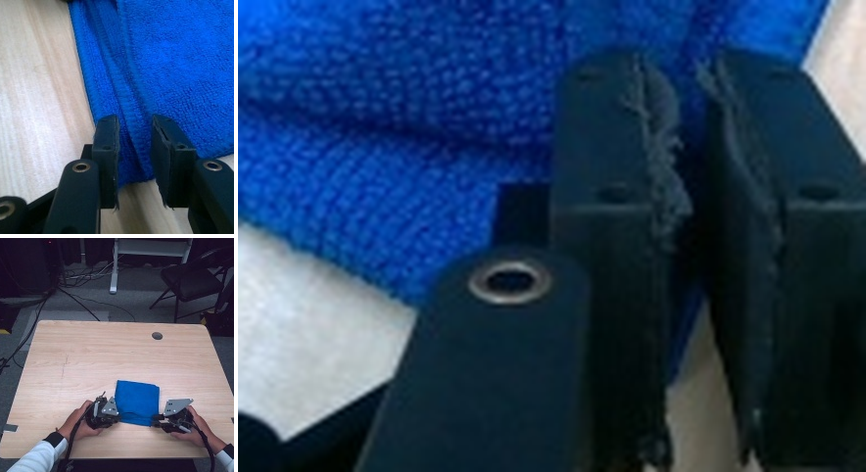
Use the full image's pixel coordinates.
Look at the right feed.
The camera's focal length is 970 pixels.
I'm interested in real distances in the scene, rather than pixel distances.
Input: Between the spot at pixel x=583, y=300 and the spot at pixel x=449, y=33, what's the distance? A rough figure will do.
Output: 4 cm
Input: depth from camera for the spot at pixel x=449, y=33
A rough figure will do.
Output: 9 cm
Input: The spot at pixel x=271, y=113 to the spot at pixel x=609, y=86, how far? A rough figure will do.
Output: 4 cm
Input: Is the spot at pixel x=676, y=469 farther from the camera than the spot at pixel x=583, y=300?
Output: yes
